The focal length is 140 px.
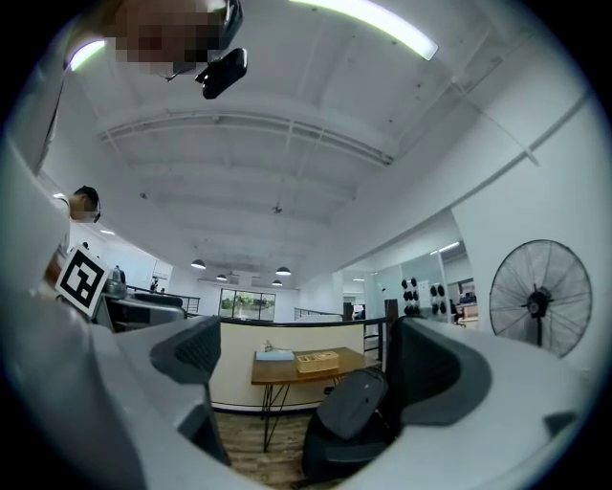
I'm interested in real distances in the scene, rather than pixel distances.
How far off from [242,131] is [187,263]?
20.398ft

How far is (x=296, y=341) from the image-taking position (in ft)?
4.467

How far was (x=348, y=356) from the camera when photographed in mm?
1149

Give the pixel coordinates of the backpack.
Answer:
[352, 403]

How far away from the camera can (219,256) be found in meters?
6.257

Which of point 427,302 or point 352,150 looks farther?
point 427,302

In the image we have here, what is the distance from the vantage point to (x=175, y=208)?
3.402 metres

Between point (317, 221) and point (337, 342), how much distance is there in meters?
3.393

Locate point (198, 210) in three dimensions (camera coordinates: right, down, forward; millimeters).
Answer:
(-3223, -1117, 3609)

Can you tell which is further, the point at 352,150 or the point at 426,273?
the point at 426,273

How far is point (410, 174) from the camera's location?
1683mm

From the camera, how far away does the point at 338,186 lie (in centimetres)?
304.6

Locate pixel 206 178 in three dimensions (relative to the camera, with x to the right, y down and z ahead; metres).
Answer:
(-2.270, -1.557, 2.665)

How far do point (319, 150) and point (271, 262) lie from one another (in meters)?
5.825

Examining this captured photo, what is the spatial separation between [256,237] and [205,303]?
4.859 meters

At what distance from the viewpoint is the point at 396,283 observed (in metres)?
3.876

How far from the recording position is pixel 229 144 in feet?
6.734
